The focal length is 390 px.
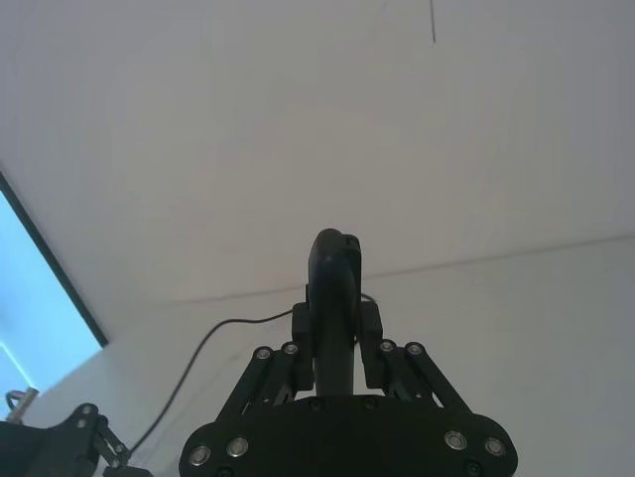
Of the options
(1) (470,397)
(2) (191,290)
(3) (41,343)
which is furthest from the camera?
(3) (41,343)

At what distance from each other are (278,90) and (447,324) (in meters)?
0.422

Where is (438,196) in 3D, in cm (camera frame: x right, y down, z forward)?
(17.7, -6.3, 58.1)

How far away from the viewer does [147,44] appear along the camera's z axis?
657 millimetres

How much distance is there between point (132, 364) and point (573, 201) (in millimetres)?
707

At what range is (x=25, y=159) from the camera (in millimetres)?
884

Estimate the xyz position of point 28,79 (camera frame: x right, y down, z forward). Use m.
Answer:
(-0.588, -0.323, 0.781)

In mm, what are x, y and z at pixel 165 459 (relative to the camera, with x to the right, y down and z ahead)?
(-163, 233, 407)

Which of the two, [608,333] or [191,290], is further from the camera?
[191,290]

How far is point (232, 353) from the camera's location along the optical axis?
0.544m

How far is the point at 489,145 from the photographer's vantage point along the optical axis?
52.7cm

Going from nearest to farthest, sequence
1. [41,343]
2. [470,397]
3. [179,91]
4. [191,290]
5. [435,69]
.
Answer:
[470,397] → [435,69] → [179,91] → [191,290] → [41,343]

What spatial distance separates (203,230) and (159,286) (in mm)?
228

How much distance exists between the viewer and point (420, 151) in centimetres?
56.1

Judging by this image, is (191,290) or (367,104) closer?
(367,104)

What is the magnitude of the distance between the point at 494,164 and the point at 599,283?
198 mm

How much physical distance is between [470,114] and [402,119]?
9.1 centimetres

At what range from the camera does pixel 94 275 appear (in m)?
0.979

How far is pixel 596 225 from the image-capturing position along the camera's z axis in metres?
0.521

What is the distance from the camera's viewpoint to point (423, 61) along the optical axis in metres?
0.513

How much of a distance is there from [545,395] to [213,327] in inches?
18.84

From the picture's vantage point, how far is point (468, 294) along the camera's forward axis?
49.2 cm

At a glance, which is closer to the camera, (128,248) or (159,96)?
(159,96)
